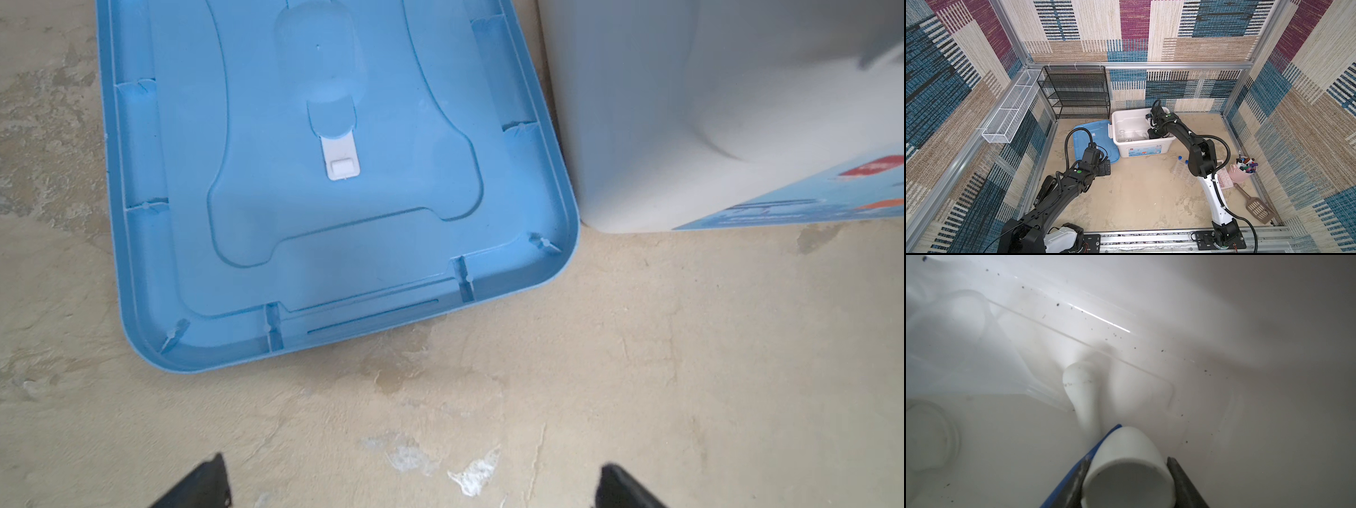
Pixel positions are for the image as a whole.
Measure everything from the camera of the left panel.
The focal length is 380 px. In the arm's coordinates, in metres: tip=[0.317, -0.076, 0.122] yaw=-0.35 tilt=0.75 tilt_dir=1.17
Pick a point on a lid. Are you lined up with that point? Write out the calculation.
Lid: at (336, 148)
Spot straight below the gripper: (397, 437)
Offset right in the image ≈ -0.036 m
Offset up in the image ≈ 0.150 m
Image right, in the arm's axes = (cos(yaw), sin(yaw)) = (cos(-0.35), sin(-0.35)) = (0.939, -0.343)
Image up, in the arm's axes = (-sin(yaw), cos(yaw)) = (0.343, 0.939)
Move = offset right × image right + offset up × image up = -0.036 × (0.939, -0.343) + 0.150 × (0.343, 0.939) = (0.018, 0.153) m
Goal = tip + move = (0.317, -0.076) + (0.018, 0.153) = (0.335, 0.077) m
Distance to move = √(0.018² + 0.153²) = 0.154 m
Lined up (within 0.02 m)? 0.154 ≥ 0.02, so no
